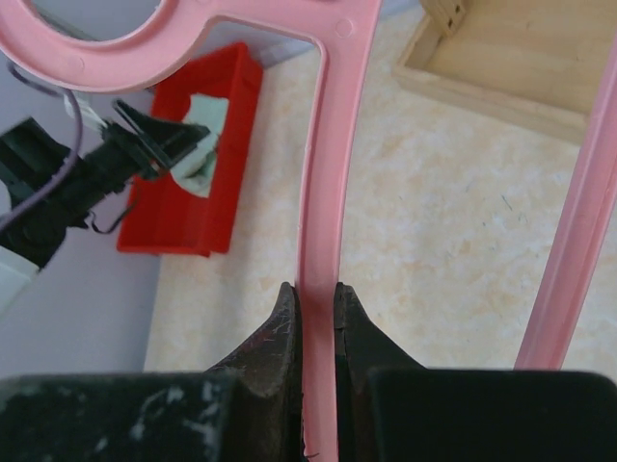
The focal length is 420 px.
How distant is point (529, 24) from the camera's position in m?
0.550

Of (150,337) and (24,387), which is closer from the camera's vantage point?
(24,387)

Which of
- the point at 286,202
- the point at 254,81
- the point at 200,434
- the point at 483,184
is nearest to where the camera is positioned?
the point at 200,434

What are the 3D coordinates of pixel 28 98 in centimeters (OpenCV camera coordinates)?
(-52.7, -25.1, 82.0)

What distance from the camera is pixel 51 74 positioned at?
0.137 m

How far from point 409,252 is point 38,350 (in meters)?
0.699

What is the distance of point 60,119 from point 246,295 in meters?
0.522

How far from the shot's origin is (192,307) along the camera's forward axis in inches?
33.09

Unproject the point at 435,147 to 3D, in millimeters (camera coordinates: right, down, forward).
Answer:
(186, -122, 599)

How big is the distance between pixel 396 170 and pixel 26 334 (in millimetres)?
718

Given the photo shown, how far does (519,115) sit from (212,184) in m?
0.527

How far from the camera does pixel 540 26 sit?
54.1 centimetres

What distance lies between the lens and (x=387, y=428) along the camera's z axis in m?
0.033

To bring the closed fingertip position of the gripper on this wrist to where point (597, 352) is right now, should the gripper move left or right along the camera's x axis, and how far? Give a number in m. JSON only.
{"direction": "right", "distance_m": 0.300}

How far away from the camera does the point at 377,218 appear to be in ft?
2.063

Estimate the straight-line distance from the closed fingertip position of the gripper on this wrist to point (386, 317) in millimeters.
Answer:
454

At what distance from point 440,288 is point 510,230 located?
116 millimetres

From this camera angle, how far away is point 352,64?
0.435ft

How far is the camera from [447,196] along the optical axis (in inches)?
22.35

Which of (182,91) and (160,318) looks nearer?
(160,318)

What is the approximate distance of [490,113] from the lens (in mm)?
543

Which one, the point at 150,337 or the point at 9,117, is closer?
the point at 9,117

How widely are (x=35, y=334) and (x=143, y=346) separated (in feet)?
0.726

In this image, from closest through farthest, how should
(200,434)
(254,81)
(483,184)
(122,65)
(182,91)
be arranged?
(200,434) < (122,65) < (483,184) < (254,81) < (182,91)

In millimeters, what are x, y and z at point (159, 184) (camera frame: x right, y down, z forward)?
(-338, -107, 976)

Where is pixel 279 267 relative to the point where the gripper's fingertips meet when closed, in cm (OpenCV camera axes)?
(-5.6, 4.1, 57.7)

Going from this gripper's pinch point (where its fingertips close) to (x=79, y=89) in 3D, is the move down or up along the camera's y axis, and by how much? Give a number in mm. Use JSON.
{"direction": "up", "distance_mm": 66}
